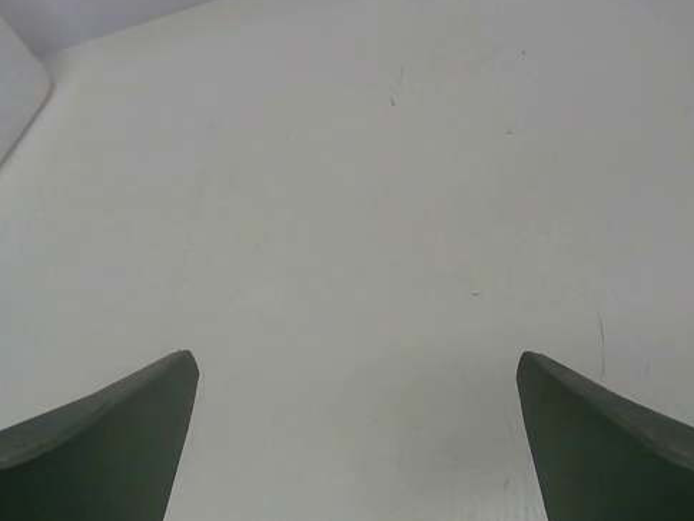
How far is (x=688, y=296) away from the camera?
0.372 metres

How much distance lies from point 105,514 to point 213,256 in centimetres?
46.4

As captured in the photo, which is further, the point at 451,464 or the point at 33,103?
the point at 33,103

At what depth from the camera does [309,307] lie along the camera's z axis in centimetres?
47.4

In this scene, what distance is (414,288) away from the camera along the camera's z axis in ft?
1.474

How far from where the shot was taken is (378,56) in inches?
24.42

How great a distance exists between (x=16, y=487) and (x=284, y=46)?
2.253 ft

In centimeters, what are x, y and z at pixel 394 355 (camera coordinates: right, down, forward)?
(3.6, 7.3, 42.4)

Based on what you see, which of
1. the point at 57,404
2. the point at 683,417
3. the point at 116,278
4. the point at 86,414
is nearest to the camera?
the point at 86,414

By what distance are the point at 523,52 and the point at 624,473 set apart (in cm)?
53.8

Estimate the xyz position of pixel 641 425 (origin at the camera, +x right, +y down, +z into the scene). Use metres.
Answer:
(0.048, 0.027, 0.089)

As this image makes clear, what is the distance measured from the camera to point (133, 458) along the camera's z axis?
0.103 m

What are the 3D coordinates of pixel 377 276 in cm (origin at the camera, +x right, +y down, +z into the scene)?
(2.5, 1.4, 46.6)

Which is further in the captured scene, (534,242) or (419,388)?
(534,242)

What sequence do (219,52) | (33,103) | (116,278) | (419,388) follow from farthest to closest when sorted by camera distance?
(33,103), (219,52), (116,278), (419,388)

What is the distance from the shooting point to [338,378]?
16.94 inches

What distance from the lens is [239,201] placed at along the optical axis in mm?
572

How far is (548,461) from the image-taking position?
11.7 centimetres

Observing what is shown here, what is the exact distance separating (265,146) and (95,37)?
46.2cm

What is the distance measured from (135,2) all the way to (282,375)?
0.652 m

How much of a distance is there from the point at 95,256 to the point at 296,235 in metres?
0.241

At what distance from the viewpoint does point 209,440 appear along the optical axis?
1.448ft

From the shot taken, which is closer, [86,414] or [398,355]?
[86,414]
